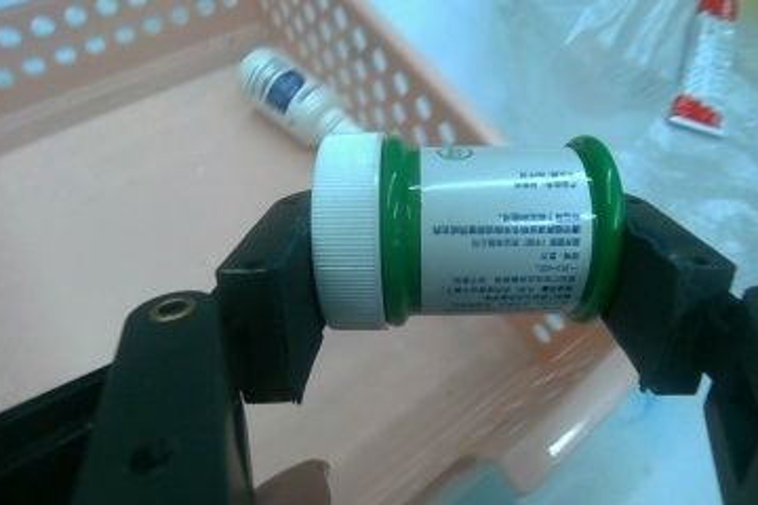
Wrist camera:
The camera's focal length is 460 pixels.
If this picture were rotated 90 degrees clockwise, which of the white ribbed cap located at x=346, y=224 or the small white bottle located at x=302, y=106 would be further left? the white ribbed cap
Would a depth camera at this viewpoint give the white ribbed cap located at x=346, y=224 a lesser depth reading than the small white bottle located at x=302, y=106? yes
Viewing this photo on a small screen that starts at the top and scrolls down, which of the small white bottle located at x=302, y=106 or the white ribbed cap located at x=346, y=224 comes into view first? the small white bottle
